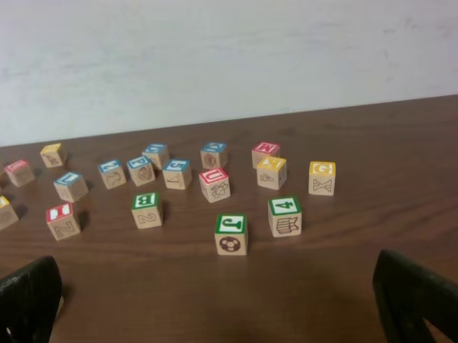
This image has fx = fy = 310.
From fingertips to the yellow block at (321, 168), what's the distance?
315 mm
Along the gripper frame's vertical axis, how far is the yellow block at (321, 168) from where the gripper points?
down 83 mm
